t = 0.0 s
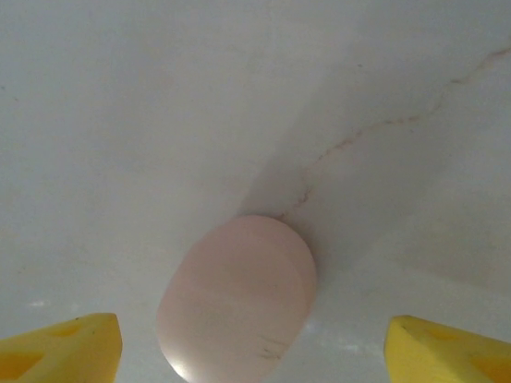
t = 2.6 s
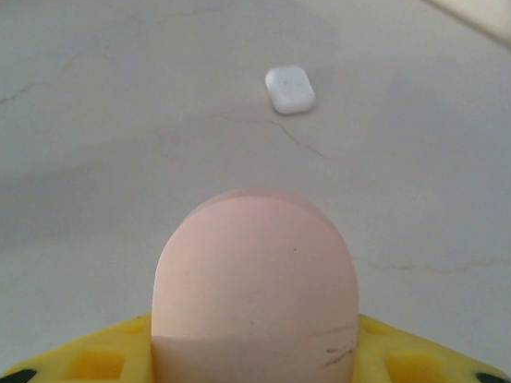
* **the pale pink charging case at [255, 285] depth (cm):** 6.8
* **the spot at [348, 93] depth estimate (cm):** 39.7
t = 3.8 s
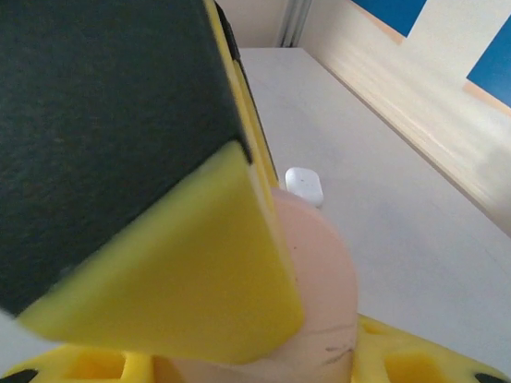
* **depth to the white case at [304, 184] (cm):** 44.5
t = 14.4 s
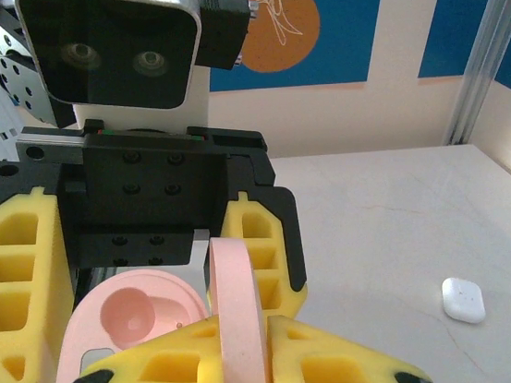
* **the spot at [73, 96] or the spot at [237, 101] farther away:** spot at [237, 101]
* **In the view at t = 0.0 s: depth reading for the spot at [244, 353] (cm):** 10.6
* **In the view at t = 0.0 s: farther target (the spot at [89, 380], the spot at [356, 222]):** spot at [356, 222]
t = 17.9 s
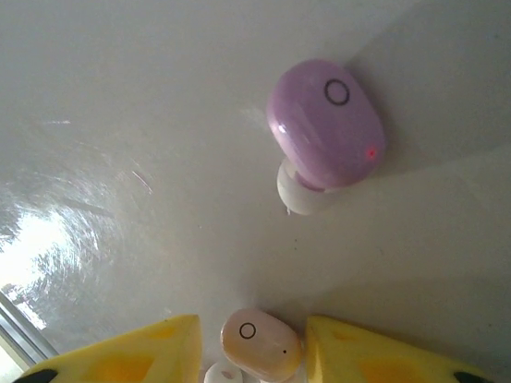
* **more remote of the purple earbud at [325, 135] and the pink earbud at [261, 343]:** pink earbud
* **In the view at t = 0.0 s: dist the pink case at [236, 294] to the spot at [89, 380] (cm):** 4.3
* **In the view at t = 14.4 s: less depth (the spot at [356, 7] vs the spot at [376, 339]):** spot at [376, 339]
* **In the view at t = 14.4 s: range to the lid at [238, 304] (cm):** 7.1
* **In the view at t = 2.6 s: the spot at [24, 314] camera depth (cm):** 27.0
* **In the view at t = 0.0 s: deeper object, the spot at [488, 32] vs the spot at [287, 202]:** spot at [287, 202]
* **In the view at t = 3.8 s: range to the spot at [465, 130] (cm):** 54.8
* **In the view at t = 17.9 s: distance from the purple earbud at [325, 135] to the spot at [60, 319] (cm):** 18.3
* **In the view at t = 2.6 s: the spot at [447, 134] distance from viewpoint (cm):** 36.5
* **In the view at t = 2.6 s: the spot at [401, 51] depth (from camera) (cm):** 43.5
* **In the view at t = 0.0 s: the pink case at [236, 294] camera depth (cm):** 10.4
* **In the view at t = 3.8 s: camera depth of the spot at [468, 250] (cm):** 46.2
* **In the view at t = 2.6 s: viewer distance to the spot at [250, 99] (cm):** 39.2
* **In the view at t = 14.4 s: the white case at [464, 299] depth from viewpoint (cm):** 43.8
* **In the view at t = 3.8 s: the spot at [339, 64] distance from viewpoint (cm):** 73.8
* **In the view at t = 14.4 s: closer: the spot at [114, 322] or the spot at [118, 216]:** spot at [114, 322]
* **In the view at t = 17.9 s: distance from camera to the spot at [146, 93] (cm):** 8.6
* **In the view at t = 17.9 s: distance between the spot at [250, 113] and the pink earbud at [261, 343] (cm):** 5.6
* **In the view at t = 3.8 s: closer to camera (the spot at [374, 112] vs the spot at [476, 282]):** spot at [476, 282]
